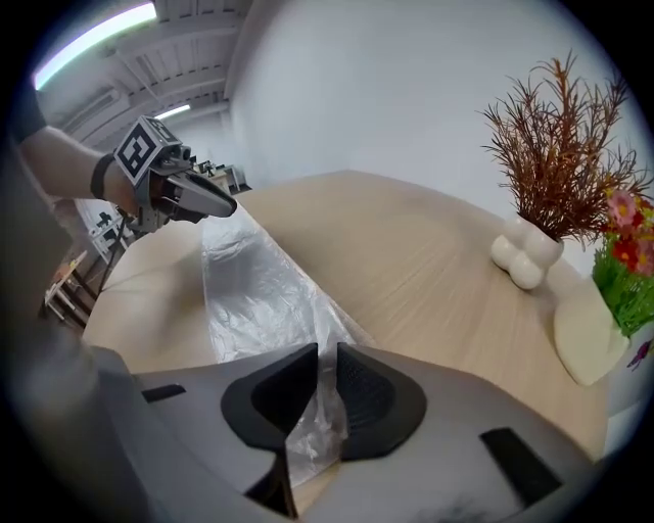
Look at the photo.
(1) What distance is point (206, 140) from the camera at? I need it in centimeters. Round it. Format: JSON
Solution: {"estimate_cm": 275}
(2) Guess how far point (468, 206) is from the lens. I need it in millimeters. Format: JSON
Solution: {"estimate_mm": 341}
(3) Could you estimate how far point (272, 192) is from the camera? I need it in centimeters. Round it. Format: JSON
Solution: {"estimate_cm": 45}
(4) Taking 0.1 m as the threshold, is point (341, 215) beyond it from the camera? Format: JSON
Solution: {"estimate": true}
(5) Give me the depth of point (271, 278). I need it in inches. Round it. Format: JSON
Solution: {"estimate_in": 7}
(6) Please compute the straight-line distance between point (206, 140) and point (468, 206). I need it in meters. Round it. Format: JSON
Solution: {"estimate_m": 5.35}
